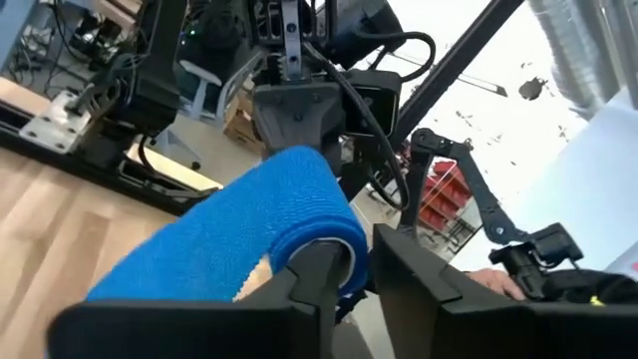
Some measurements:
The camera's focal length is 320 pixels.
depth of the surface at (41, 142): 40.3 centimetres
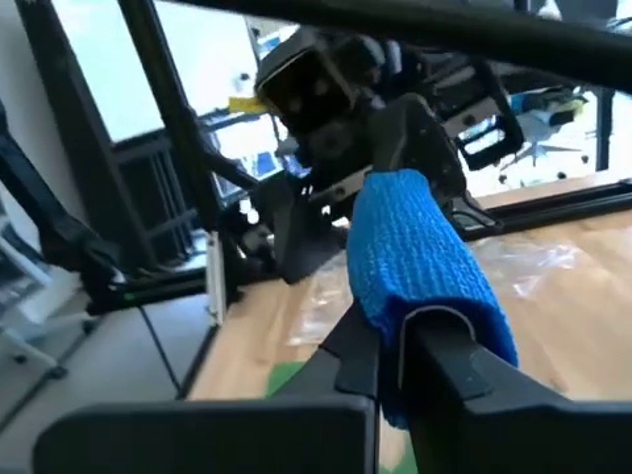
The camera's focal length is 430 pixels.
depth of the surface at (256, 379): 50.8 centimetres
